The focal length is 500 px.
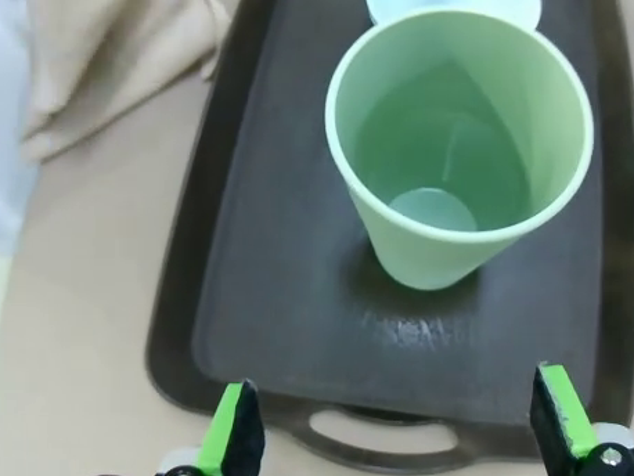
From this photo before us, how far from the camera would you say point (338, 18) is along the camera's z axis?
35.9 cm

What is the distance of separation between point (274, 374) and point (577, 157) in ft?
0.707

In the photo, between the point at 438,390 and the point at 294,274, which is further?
the point at 294,274

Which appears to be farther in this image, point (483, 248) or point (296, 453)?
point (296, 453)

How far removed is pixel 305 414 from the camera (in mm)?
280

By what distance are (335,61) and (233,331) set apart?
0.200m

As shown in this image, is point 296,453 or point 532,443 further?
point 296,453

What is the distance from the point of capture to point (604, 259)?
0.933ft

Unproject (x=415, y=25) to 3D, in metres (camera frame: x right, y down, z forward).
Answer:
(0.035, -0.076, 0.167)

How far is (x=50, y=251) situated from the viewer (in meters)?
0.342

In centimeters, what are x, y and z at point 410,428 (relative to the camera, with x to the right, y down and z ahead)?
(5.3, 11.1, 27.4)

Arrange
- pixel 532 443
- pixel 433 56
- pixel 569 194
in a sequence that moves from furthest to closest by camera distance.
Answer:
pixel 532 443, pixel 433 56, pixel 569 194

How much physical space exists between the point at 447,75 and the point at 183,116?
0.221 m

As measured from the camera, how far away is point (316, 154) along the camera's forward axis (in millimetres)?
330

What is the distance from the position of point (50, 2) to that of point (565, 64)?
28.2 cm

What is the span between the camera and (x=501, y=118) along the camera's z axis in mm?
207

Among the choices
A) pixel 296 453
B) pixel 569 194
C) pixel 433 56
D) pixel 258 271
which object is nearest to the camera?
pixel 569 194

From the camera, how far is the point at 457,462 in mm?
241

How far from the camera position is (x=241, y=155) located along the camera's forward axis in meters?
0.338

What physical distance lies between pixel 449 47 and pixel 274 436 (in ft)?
0.769

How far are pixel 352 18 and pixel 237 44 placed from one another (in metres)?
0.089

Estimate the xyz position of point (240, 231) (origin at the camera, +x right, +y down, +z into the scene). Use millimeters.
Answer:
(-50, -4, 323)

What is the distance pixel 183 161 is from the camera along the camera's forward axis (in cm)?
34.5
